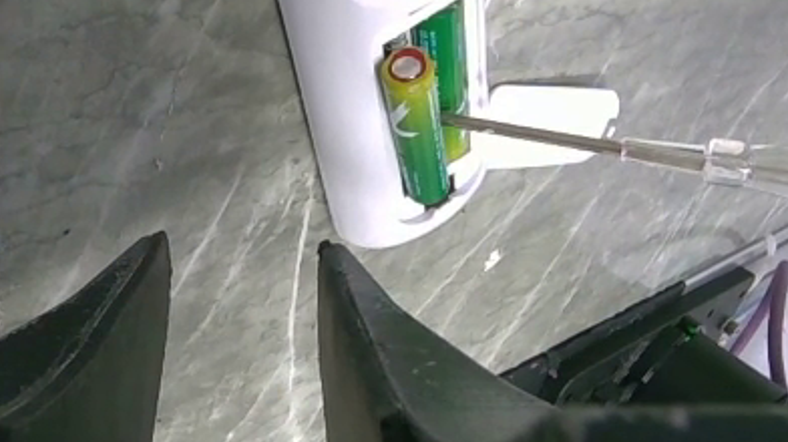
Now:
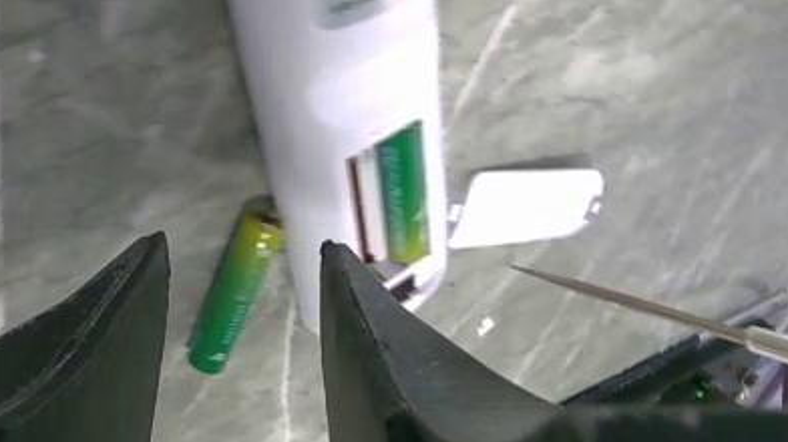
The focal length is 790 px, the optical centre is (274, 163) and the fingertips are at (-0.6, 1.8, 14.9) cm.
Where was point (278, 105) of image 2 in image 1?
out of view
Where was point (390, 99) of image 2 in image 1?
out of view
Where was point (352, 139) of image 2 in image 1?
[386, 21]
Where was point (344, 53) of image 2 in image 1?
out of view
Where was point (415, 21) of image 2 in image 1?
out of view
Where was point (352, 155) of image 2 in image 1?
[387, 40]
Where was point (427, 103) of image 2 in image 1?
out of view
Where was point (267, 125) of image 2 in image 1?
[291, 4]
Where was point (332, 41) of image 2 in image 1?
out of view
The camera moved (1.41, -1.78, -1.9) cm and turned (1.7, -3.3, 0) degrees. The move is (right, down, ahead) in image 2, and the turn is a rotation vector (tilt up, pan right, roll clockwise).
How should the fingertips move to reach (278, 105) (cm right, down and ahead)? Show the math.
Match in image 1: out of view, so can't triangulate
Estimated depth ≈ 16.2 cm
Right of the camera = (x − centre x) × depth / focal length = (278 − 274) × 16.2 / 790 = 0.1 cm
Down from the camera = (y − centre y) × depth / focal length = (105 − 163) × 16.2 / 790 = -1.2 cm
Offset = (right, down, depth) − fingertips = (0.1, -1.2, 16.2) − (-0.6, 1.8, 14.9) = (0.7, -3.0, 1.3) cm
Would the fingertips close on that exact spot? no
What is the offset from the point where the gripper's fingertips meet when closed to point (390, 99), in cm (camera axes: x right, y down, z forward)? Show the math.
Match in image 1: out of view, so can't triangulate
Estimated depth ≈ 16.9 cm
Right of the camera = (x − centre x) × depth / focal length = (390 − 274) × 16.9 / 790 = 2.5 cm
Down from the camera = (y − centre y) × depth / focal length = (99 − 163) × 16.9 / 790 = -1.4 cm
Offset = (right, down, depth) − fingertips = (2.5, -1.4, 16.9) − (-0.6, 1.8, 14.9) = (3.1, -3.2, 2.0) cm
Would the fingertips close on that exact spot? no
